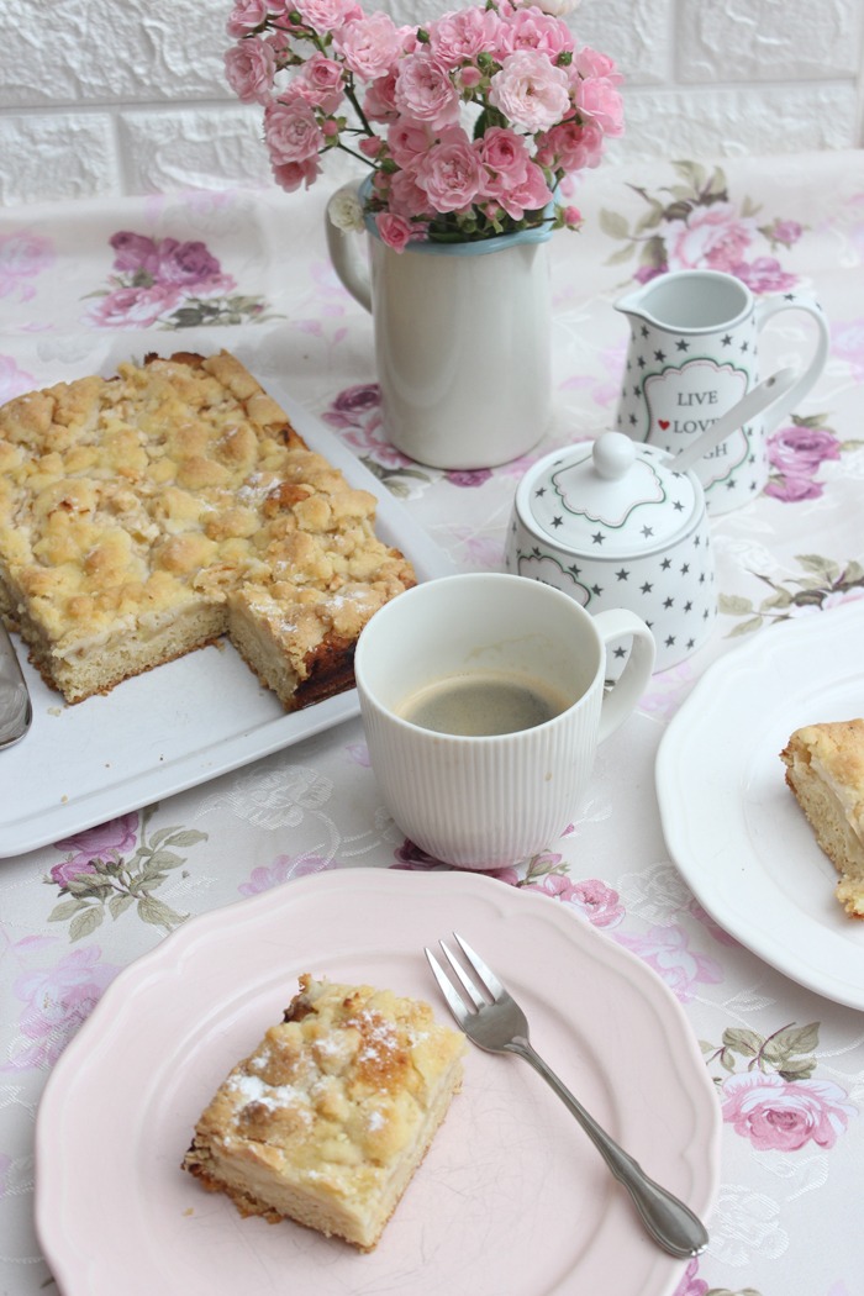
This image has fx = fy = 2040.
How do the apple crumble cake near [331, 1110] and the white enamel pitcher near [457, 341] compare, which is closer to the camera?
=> the apple crumble cake
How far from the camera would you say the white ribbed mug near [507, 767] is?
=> 69.8 cm
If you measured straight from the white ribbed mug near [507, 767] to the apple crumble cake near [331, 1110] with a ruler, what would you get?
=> 13.7 cm
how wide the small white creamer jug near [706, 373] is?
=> 8.8 cm
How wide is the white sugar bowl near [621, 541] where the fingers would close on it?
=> 9.4 cm
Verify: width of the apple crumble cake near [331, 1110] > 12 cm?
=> no
